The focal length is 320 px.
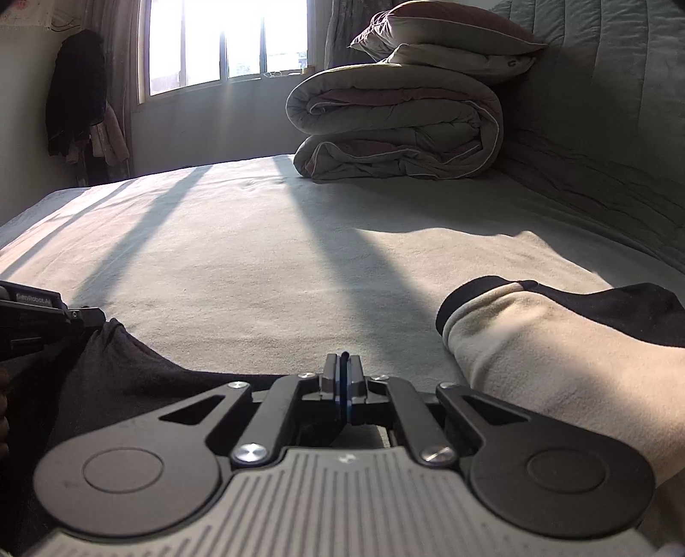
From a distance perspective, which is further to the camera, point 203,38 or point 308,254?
point 203,38

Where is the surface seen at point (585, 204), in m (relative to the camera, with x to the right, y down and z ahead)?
(0.417, -0.138, 0.423)

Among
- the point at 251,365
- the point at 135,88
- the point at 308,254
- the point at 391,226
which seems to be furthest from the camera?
the point at 135,88

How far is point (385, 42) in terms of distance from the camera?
2.497 feet

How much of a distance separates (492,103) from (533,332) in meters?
0.70

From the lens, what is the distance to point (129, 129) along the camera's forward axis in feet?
6.00

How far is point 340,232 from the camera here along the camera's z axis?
38.6cm

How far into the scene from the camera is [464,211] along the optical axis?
444 millimetres

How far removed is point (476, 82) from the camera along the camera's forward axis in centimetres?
59.0

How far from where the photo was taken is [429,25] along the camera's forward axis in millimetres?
515

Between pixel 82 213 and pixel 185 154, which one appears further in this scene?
pixel 185 154

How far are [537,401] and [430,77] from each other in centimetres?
71.3

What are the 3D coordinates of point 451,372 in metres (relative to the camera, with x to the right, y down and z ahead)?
(0.066, 0.054, 0.184)

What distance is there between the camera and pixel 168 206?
1.913 feet

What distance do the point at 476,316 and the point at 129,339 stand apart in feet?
0.75

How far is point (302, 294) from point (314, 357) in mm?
78

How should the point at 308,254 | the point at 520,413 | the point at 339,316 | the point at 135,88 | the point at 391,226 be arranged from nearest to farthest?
the point at 520,413, the point at 339,316, the point at 308,254, the point at 391,226, the point at 135,88

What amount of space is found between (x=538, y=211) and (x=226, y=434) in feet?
1.70

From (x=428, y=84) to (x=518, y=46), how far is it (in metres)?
0.29

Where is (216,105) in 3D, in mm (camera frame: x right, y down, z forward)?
(-918, -1289, 1897)

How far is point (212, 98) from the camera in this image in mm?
1870

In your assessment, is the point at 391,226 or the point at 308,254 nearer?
the point at 308,254

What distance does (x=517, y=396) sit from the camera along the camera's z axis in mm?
116
